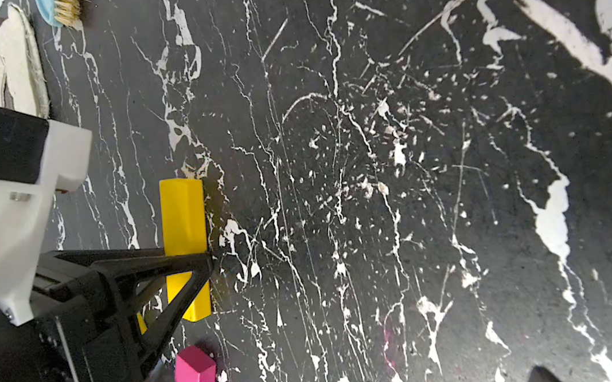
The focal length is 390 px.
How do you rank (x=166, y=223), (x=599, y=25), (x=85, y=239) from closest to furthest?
(x=599, y=25) < (x=166, y=223) < (x=85, y=239)

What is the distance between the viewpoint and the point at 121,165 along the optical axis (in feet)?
1.152

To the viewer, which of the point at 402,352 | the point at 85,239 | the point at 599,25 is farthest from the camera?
the point at 85,239

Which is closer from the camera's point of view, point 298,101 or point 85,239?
point 298,101

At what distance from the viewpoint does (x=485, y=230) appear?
0.155 metres

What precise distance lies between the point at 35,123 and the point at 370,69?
154mm

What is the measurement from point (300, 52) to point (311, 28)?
0.014 m

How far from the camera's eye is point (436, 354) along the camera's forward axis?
179mm

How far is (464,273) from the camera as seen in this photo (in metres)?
0.164

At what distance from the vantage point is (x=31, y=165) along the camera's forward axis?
0.623 ft

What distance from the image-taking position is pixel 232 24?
9.42 inches

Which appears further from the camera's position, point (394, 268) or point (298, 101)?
point (298, 101)

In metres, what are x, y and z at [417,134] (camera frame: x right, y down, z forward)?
(0.051, -0.024, 0.169)

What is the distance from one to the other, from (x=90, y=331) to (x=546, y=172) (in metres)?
0.202

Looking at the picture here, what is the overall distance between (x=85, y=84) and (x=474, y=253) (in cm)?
36.9

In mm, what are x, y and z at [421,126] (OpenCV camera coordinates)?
(53, -27, 167)

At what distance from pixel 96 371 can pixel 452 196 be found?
173 millimetres

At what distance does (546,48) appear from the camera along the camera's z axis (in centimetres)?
13.0

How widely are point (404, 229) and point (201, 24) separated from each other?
18.3 centimetres

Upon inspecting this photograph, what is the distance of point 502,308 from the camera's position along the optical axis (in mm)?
155

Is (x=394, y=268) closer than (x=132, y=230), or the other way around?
(x=394, y=268)

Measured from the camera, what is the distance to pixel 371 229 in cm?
19.3

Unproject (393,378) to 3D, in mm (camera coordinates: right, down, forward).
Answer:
(46, 88, 197)
